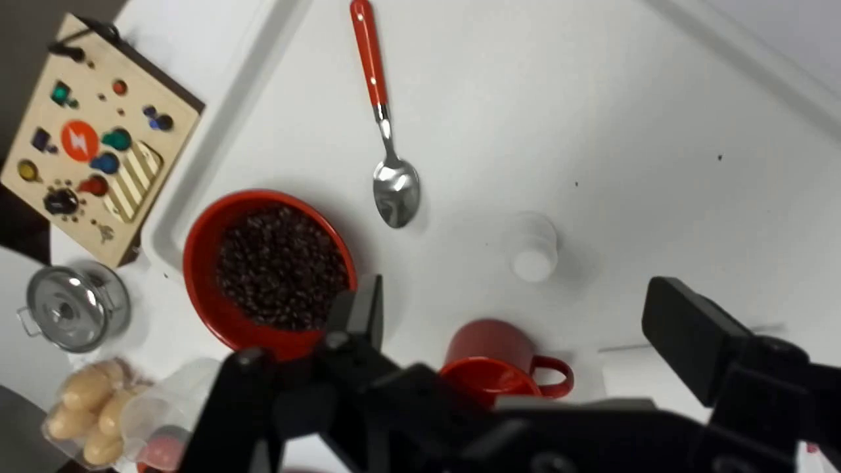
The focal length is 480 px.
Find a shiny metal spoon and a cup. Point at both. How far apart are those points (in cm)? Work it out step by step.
Shiny metal spoon: at (395, 175), depth ≈ 41.5 cm
Cup: at (500, 347), depth ≈ 40.2 cm
Difference in the image plane ≈ 17.0 cm
Depth difference = 41.5 - 40.2 = 1.3 cm
Total distance = sqrt(difference in the image plane^2 + depth difference^2) = sqrt(17.0^2 + 1.3^2) = 17.0 cm
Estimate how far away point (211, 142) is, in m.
0.475
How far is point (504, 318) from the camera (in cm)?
43.4
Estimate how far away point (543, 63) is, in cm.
38.0
